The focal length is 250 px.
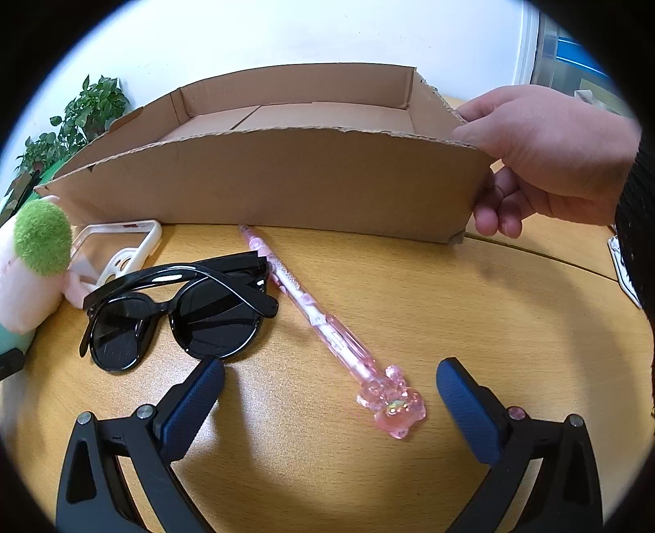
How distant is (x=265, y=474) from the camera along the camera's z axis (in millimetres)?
84

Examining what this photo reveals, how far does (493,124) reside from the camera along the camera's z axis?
7.8 centimetres

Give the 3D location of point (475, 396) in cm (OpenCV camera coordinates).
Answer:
(5.3, 4.2, 7.3)

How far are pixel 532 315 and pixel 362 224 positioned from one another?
0.13m

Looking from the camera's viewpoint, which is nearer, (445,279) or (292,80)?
(445,279)

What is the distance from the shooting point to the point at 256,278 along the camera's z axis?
13.4cm

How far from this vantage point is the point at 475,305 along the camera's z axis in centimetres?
13.5

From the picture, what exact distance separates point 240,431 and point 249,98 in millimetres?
438

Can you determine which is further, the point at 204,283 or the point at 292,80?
the point at 292,80

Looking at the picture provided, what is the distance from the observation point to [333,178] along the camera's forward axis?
0.402 feet

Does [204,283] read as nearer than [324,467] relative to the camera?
No

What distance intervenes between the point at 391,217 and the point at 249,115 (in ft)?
1.00

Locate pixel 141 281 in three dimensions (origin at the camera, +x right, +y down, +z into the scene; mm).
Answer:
(-118, 0, 124)

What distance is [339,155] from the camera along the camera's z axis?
4.30 inches

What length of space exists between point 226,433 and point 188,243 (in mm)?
131

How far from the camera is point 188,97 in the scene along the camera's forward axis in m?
0.30

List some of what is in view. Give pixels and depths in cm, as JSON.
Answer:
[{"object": "box", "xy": [262, 184], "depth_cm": 13.2}, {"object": "phone case", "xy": [122, 250], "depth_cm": 15.2}]

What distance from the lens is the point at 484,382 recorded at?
108 millimetres
